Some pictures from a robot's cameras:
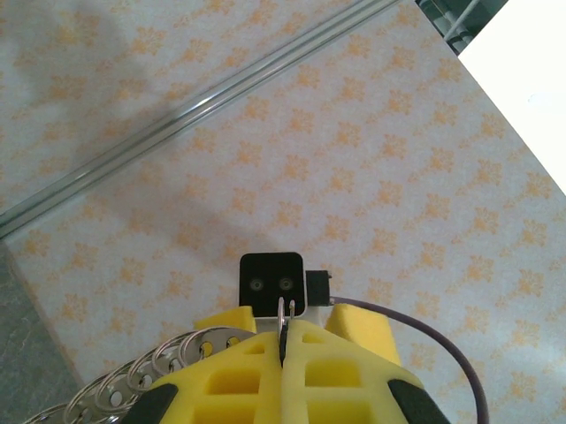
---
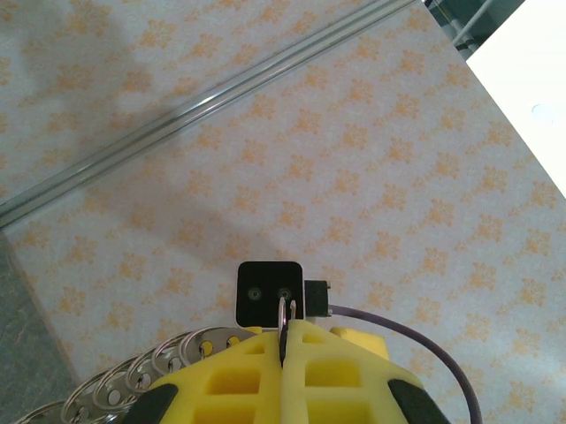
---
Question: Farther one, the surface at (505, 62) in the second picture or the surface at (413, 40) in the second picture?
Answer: The surface at (505, 62) in the second picture

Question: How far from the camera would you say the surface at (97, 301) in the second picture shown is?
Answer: Around 63.7 cm

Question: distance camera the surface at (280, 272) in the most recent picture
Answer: Around 21.3 cm

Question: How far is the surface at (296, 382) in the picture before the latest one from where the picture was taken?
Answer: Around 6.2 cm

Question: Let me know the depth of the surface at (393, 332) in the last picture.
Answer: Around 64.0 cm

